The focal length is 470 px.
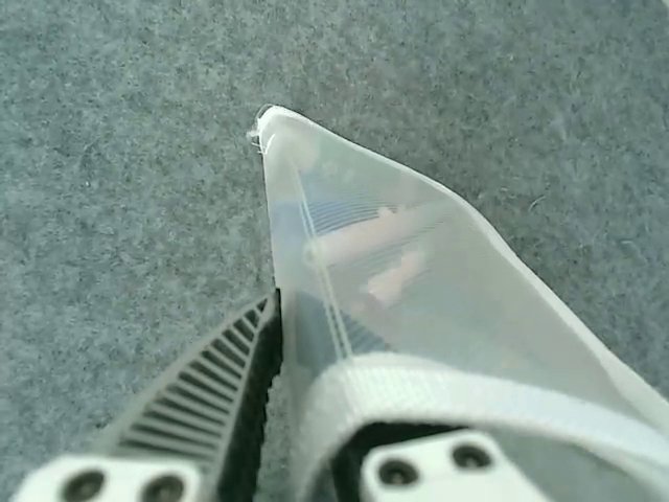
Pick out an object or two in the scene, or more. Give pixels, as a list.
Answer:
- pale stick (365, 240)

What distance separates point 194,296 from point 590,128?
0.823 feet

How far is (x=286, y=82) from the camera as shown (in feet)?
0.822

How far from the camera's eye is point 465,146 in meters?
0.273

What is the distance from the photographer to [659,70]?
0.289 m

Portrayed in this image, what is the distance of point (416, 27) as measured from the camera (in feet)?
0.859

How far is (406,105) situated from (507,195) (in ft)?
0.263

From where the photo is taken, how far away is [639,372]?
30.9 centimetres

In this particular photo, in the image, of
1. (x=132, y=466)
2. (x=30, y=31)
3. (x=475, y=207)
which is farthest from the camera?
(x=475, y=207)

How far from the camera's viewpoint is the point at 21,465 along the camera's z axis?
23.9 cm

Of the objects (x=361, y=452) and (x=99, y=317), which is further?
(x=99, y=317)

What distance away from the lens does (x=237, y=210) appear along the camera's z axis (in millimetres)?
251

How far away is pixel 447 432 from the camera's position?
0.270ft

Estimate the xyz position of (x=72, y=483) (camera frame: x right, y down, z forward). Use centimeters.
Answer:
(-3.7, 3.2, 6.7)

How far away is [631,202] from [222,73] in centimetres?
25.5

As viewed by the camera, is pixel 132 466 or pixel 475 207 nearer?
pixel 132 466

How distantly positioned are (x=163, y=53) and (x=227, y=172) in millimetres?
65

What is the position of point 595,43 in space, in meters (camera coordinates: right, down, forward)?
(0.156, -0.126, 0.281)
